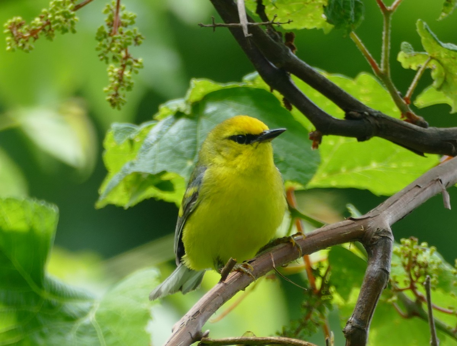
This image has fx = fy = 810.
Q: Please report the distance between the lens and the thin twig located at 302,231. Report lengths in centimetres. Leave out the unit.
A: 31
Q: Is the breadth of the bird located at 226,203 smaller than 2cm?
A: no
